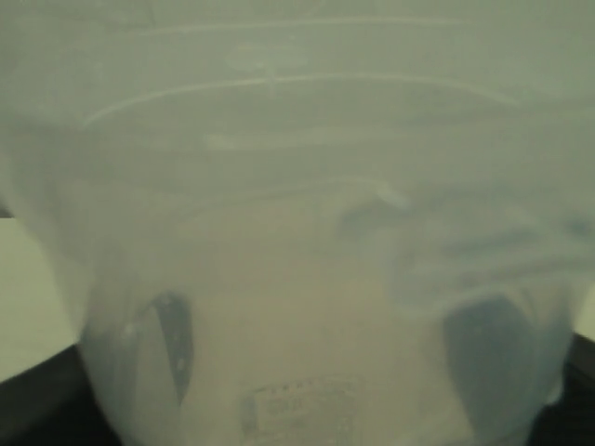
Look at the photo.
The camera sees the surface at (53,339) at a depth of 13 inches.
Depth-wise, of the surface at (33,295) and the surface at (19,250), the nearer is the surface at (33,295).
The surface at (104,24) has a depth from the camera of 15 inches.
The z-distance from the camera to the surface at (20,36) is 15 inches.
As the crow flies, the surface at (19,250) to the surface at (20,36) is 8 inches.
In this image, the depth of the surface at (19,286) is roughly 15 inches.
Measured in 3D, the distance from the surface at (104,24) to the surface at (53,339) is 10 inches.
